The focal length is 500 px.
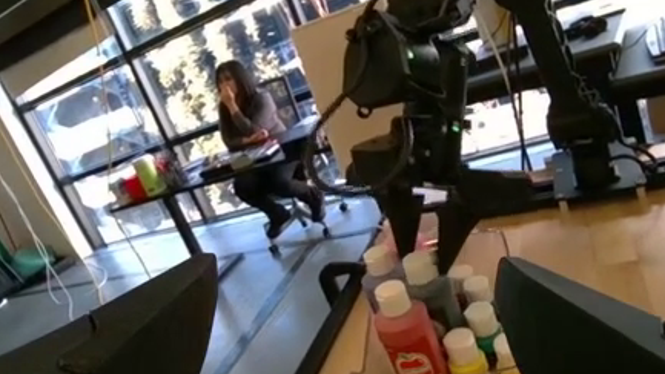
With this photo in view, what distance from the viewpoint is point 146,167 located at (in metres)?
2.53

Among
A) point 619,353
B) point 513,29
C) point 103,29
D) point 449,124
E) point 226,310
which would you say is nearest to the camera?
point 619,353

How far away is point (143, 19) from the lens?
3876mm

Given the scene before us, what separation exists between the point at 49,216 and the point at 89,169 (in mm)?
597

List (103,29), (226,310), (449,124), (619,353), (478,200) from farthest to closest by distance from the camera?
(103,29), (226,310), (449,124), (478,200), (619,353)

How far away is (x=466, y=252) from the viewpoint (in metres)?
0.79

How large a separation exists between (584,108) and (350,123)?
34.0cm

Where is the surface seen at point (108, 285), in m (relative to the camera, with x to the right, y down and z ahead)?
(-1.771, 0.781, 3.824)

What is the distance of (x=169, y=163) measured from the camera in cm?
261.0

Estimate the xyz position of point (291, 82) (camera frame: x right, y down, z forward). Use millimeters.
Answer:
(-304, -759, 3590)

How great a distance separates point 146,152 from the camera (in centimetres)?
429.3

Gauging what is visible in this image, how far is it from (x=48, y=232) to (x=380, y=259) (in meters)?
4.94

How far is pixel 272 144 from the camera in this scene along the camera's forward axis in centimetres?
246.8

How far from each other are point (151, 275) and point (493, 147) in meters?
2.60

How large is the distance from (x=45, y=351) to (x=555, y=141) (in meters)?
0.82

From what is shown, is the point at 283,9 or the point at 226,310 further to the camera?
the point at 283,9

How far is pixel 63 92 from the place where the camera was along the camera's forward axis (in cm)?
430.2

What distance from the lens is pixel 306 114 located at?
3502 millimetres

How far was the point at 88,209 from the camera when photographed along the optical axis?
15.358 ft

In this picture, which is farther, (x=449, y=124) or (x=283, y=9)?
(x=283, y=9)

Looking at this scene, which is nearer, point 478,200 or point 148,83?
point 478,200

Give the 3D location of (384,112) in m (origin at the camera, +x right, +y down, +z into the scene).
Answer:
(0.074, -0.108, 0.727)

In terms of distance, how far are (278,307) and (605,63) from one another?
204.6 centimetres
